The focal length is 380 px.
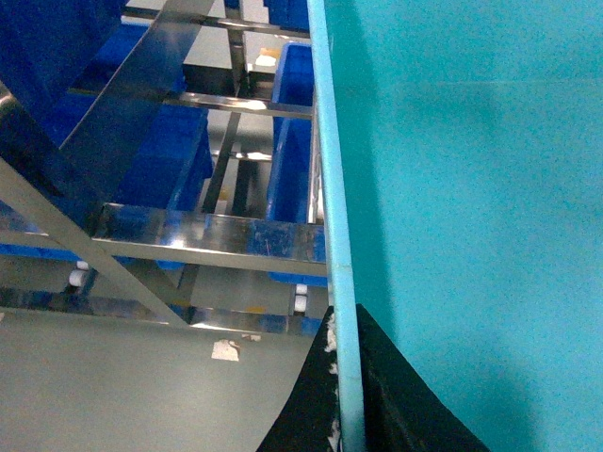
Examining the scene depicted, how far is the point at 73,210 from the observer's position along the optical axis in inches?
11.83

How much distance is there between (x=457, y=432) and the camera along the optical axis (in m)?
0.062

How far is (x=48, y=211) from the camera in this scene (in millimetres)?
283

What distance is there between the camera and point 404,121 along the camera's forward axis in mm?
196

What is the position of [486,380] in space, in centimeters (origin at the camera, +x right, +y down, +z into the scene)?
(7.7, 6.4, 16.4)

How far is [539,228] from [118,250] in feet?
1.055

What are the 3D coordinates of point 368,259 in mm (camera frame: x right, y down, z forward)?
(28, 12, 176)

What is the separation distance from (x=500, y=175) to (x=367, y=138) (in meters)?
0.069

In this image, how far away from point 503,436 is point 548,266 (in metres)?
0.079

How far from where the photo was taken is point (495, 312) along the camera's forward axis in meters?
0.173

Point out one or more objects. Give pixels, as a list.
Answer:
- shelf (189, 240)

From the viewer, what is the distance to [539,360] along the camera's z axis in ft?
0.550

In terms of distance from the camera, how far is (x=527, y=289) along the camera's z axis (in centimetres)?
17.6

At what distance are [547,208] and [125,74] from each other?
396mm

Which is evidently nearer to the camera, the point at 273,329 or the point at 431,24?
the point at 431,24

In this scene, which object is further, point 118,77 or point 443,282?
point 118,77

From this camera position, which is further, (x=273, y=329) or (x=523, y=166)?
(x=273, y=329)

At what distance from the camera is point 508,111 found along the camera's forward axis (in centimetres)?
19.9
